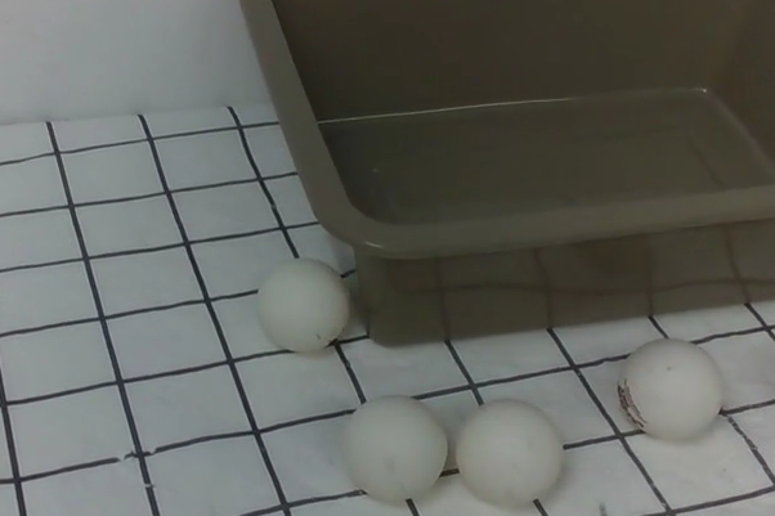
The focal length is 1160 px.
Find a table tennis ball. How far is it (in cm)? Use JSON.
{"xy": [671, 389], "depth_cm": 45.9}
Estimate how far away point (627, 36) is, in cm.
63.9
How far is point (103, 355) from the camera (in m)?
0.498
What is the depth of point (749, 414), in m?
0.492
